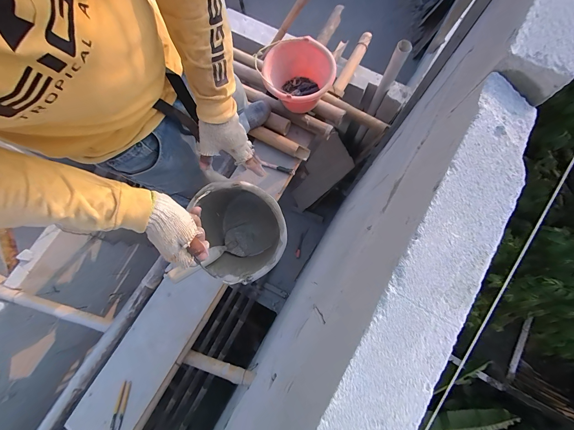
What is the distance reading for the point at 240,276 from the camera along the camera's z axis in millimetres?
624

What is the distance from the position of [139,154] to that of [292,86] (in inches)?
36.65

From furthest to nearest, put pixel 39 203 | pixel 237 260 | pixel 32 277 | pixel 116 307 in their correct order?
pixel 116 307 > pixel 32 277 > pixel 237 260 > pixel 39 203

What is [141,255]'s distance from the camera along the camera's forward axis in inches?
79.83

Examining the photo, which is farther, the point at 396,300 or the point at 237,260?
the point at 237,260

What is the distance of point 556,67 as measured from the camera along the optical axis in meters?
0.289

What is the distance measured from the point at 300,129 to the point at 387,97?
49.2cm

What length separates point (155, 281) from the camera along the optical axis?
1165mm

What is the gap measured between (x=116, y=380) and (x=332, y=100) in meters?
1.517

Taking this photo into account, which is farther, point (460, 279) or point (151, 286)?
point (151, 286)

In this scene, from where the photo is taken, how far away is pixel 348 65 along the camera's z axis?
4.578ft

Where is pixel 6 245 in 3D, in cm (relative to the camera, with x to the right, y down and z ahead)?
(-133.9, 14.7, 126.3)

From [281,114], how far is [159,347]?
45.16 inches

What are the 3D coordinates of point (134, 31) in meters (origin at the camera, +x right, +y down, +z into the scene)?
(-0.184, -0.221, 0.318)

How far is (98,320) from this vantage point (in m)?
1.263

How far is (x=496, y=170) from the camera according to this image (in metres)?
0.271

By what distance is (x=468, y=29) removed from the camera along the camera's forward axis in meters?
0.683

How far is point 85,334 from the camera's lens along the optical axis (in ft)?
6.538

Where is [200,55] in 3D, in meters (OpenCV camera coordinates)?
(-0.130, -0.237, 0.394)

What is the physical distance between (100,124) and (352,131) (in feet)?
5.718

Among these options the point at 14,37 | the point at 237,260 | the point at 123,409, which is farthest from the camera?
the point at 123,409

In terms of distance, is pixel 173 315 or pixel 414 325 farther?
pixel 173 315

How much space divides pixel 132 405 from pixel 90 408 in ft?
0.567
